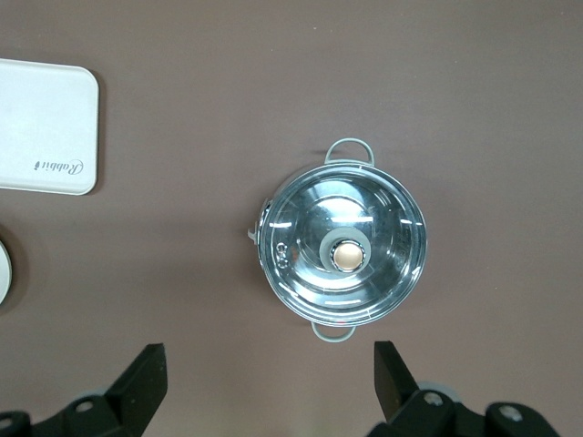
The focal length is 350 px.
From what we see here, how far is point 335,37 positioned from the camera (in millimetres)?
583

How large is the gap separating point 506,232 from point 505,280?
0.292ft

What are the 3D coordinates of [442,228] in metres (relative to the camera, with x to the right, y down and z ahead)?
(0.263, 0.016, 0.623)

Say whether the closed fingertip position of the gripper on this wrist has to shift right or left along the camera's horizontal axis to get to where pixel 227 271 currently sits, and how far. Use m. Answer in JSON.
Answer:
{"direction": "left", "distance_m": 0.110}

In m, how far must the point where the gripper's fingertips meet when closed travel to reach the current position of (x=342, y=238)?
0.32

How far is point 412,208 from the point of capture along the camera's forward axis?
0.49 m

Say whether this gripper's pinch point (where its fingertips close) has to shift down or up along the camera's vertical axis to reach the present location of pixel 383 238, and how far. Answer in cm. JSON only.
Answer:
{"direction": "up", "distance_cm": 2.9}

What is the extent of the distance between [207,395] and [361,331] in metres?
0.32

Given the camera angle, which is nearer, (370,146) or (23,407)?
(370,146)

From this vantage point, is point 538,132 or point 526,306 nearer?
point 538,132

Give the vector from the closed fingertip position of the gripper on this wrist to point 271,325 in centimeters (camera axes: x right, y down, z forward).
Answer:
(-3.1, 13.6, 48.8)

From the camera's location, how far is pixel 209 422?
2.230 feet

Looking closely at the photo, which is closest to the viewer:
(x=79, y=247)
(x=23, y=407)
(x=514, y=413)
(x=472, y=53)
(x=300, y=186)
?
(x=514, y=413)

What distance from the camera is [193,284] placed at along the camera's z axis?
2.113 feet

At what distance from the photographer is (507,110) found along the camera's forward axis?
59.4 cm

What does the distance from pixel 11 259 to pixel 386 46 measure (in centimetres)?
76.6

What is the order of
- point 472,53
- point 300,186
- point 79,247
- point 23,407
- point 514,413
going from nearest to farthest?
point 514,413 < point 300,186 < point 472,53 < point 79,247 < point 23,407

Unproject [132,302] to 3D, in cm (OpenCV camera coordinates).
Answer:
(-29.9, 15.4, 65.1)

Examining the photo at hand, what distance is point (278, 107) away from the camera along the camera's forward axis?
60.0cm

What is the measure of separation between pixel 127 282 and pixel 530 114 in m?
0.77

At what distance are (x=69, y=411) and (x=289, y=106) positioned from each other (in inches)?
22.06

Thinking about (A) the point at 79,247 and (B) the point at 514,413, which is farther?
(A) the point at 79,247

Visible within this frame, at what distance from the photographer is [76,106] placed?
1.963 ft

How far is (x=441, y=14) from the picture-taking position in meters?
0.58

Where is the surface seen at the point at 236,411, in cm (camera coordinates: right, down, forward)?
(-11.1, 37.1, 67.6)

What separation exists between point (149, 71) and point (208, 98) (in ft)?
0.36

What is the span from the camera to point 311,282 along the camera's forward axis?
560 mm
